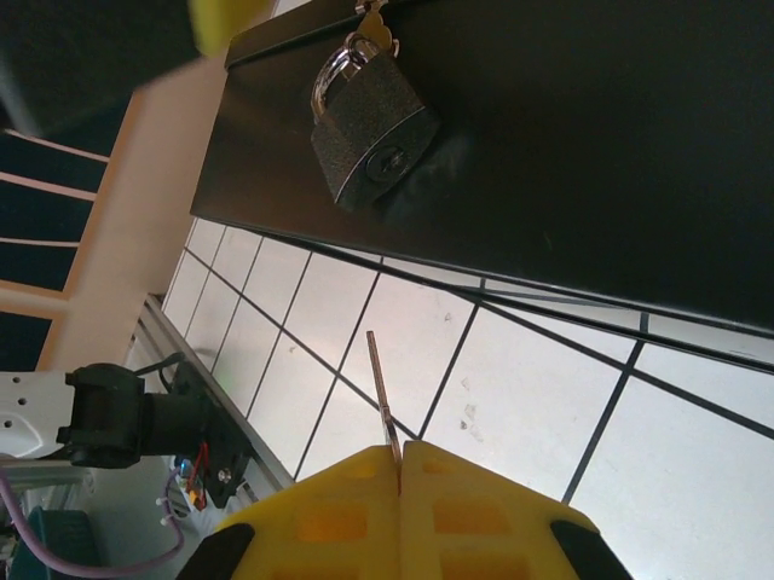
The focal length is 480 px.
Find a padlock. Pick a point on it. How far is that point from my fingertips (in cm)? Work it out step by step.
Where the fingertips would meet: pixel (397, 471), depth ≈ 9.3 cm
Padlock: pixel (369, 135), depth ≈ 11.2 cm
Forward = object depth − fingertip depth = 11.2 − 9.3 = 1.9 cm
Right of the fingertips ≈ -0.6 cm
Down from the fingertips ≈ -7.2 cm
Distance = √(forward² + right² + down²) = √(1.9² + (-0.6)² + (-7.2)²) = 7.5 cm
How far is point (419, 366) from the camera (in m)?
0.331
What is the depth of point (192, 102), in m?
0.680
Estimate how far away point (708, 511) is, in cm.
20.3
